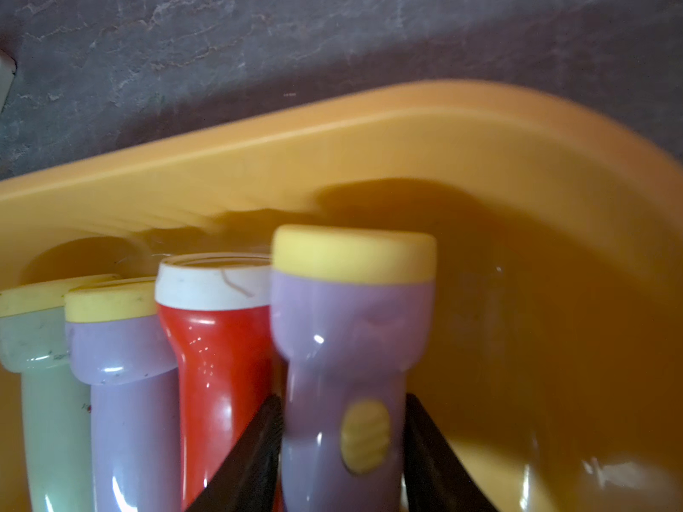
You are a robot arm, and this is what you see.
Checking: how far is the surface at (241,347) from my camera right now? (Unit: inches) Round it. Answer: 3 inches
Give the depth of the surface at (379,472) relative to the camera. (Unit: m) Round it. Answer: 0.07 meters
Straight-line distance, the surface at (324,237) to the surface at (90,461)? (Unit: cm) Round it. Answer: 14 centimeters
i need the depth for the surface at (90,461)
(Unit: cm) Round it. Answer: 12 centimeters
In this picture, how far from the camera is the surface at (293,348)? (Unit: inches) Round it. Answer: 3 inches
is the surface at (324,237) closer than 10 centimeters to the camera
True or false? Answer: true
